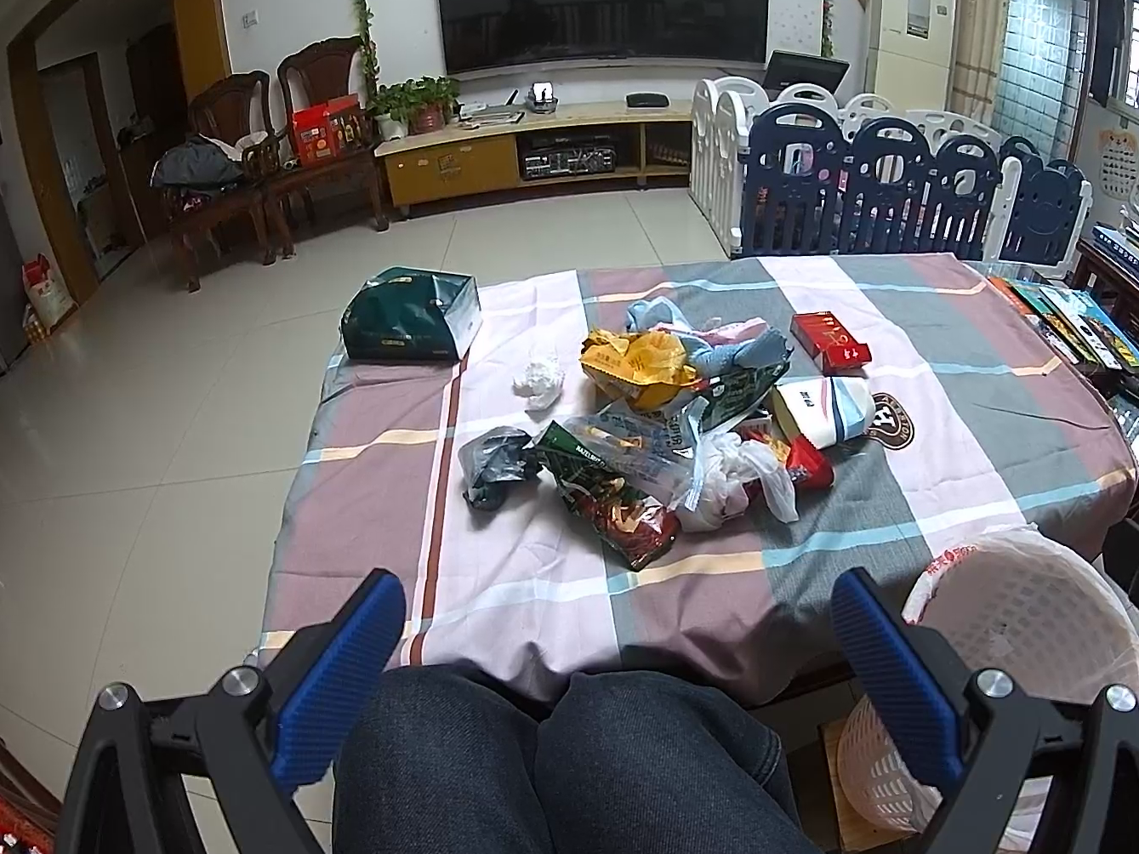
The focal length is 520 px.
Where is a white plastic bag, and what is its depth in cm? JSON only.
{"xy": [729, 461], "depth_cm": 38.3}
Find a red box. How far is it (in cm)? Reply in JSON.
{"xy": [828, 342], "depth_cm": 55.4}
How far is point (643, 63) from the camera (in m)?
2.212
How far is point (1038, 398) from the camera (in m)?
0.506
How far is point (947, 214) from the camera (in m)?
1.618
